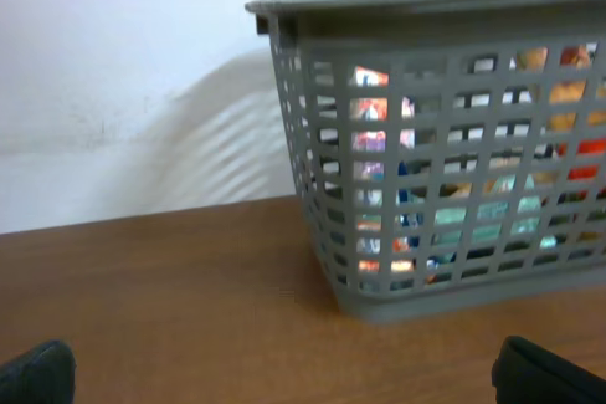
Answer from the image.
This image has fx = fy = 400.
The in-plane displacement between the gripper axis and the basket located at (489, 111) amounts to 13.0 cm right and 1.8 cm up.
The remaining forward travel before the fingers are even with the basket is 20.7 cm.
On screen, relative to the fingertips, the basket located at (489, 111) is higher.
